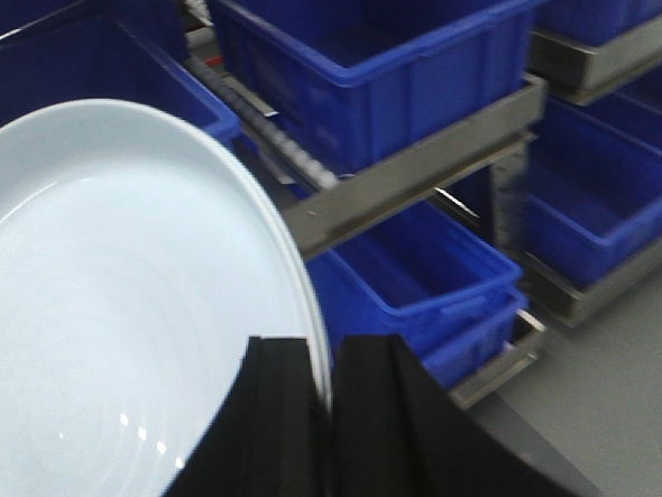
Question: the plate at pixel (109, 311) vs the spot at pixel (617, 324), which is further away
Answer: The spot at pixel (617, 324)

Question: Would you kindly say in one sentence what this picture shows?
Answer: The picture shows a pale round dish-like object close to the camera beside a dark gripper, with blue plastic bins on metal racks or conveyors in the background.

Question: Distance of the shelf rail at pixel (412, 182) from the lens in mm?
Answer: 821 millimeters

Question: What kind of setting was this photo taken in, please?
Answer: A warehouse-like or industrial space

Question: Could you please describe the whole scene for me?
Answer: A smooth, pale, round object like a plate or shallow bowl fills much of the left side, with dark gripper fingers at its edge near the bottom. Behind it, slightly out of focus, are blue plastic bins on metal conveyor or rack structures. A plain grey floor shows at the lower right.

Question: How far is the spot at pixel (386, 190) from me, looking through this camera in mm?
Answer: 804 millimeters

